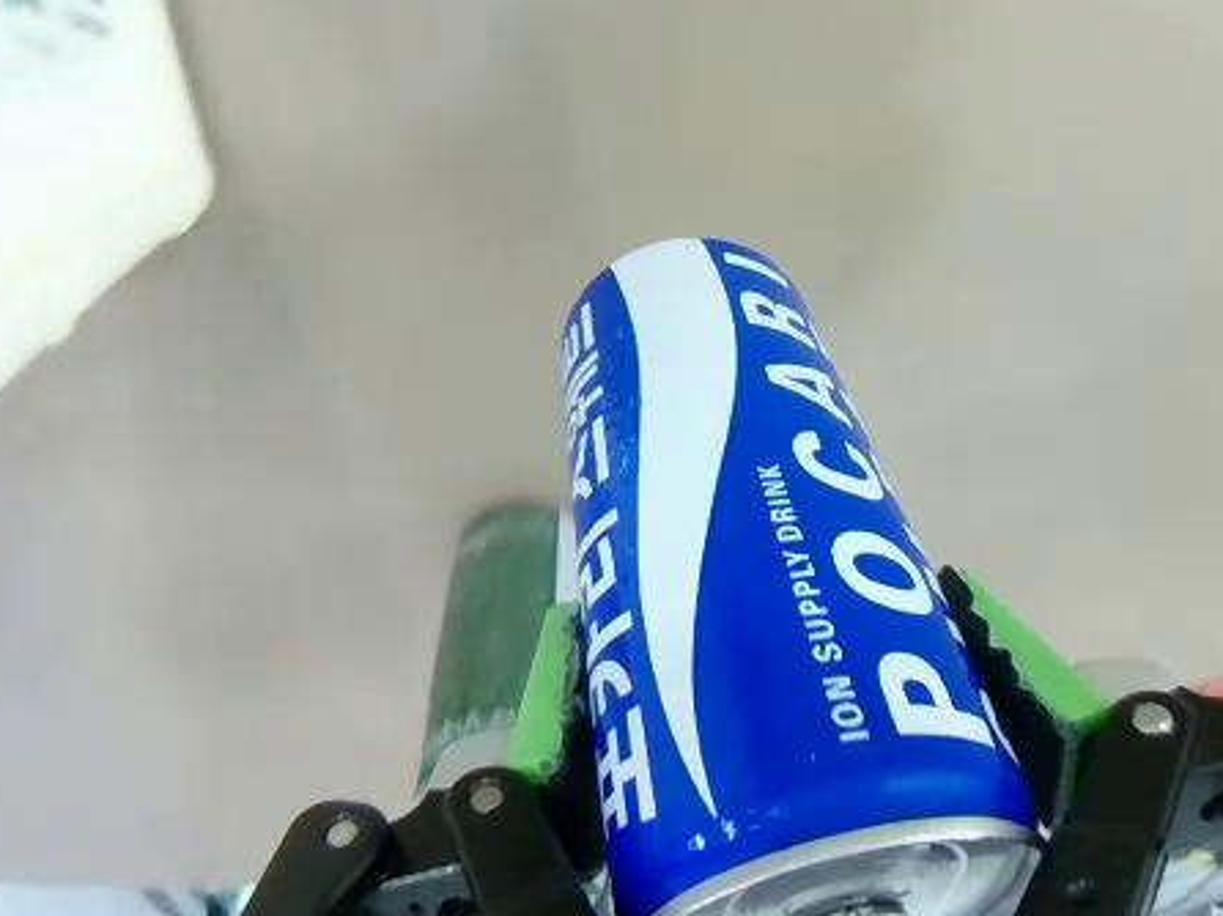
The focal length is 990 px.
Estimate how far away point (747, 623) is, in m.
0.11
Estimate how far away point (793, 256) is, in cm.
32.0
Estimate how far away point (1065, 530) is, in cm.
38.3
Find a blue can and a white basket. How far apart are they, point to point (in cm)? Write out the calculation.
Blue can: pixel (818, 791), depth ≈ 8.9 cm
White basket: pixel (12, 133), depth ≈ 18.2 cm
Difference in the image plane ≈ 19.0 cm
Depth difference = 18.2 - 8.9 = 9.3 cm
Total distance = sqrt(difference in the image plane^2 + depth difference^2) = sqrt(19.0^2 + 9.3^2) = 21.2 cm
